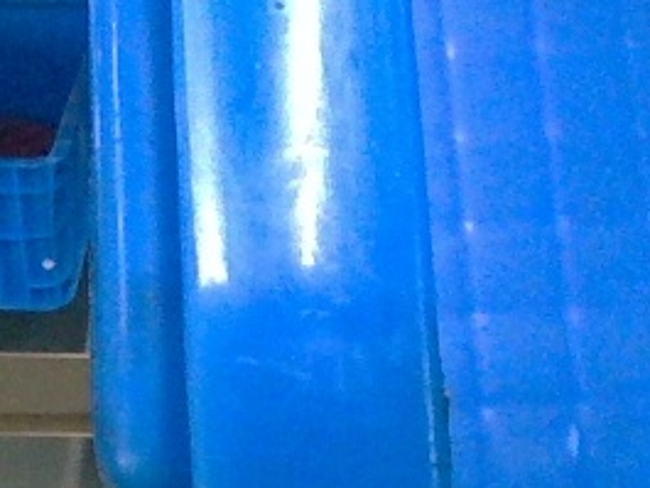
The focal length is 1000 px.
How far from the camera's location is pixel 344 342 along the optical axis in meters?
0.066

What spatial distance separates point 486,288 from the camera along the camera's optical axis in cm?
23.9

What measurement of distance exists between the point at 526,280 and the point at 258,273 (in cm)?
17.8

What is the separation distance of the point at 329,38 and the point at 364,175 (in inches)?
0.42

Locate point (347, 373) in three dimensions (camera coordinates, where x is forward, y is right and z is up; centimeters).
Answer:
(6.6, 0.1, -0.9)

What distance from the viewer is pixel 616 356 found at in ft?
0.759

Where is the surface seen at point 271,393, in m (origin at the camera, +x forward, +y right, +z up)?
(0.065, -0.004, -0.010)

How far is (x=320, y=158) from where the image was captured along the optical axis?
70 millimetres

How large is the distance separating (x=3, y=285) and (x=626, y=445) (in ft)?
2.891

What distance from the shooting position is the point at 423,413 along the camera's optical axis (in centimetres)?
6.6

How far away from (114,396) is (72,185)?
933 millimetres

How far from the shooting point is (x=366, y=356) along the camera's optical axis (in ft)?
0.218

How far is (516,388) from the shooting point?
0.231m

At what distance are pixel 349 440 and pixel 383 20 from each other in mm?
31

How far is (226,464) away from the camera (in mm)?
64

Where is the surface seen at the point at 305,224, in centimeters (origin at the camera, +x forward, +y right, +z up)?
(6.8, -0.1, 0.1)

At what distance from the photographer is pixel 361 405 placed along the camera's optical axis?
0.066m
